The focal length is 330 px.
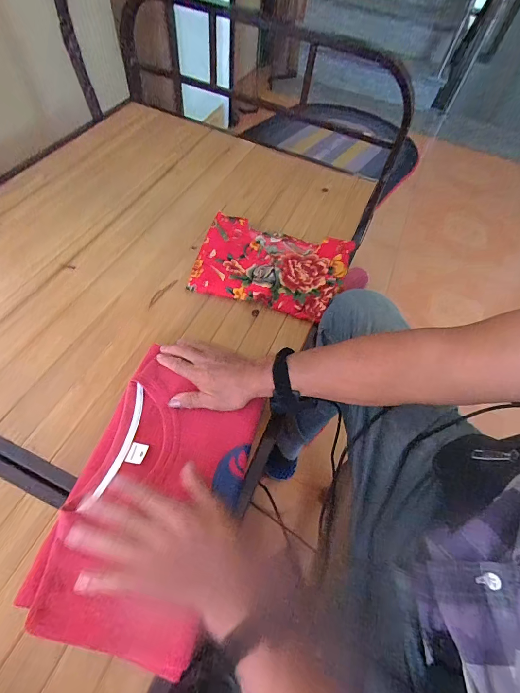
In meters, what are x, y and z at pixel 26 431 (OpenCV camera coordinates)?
(-0.339, 0.124, 0.485)

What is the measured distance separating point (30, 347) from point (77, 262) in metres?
0.203

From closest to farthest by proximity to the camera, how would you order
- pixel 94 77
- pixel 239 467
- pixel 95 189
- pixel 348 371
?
pixel 348 371 < pixel 239 467 < pixel 95 189 < pixel 94 77

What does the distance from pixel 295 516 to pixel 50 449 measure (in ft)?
1.732

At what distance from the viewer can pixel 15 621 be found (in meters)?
0.379

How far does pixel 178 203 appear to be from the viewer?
80.7cm

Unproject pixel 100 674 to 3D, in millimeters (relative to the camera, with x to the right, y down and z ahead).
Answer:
(-175, 361, 367)

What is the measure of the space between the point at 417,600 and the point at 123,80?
157.6cm

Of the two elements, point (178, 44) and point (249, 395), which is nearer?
point (249, 395)

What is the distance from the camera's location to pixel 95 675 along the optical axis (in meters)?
0.367

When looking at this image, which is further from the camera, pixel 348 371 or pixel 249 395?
pixel 249 395

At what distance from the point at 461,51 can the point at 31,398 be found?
2.400m

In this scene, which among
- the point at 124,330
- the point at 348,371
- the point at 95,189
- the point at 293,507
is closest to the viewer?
the point at 348,371

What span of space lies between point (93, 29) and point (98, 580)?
1460 mm

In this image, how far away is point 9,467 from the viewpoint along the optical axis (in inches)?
17.87

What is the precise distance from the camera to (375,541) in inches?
15.98

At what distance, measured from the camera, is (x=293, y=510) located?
2.530ft

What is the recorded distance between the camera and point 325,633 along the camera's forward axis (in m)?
0.354

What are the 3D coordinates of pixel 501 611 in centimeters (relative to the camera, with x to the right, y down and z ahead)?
(18.2, 20.0, 25.2)

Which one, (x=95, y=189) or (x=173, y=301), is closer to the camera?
(x=173, y=301)

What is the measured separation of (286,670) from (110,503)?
229 mm

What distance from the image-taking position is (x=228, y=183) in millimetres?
775

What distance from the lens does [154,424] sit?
1.574 feet
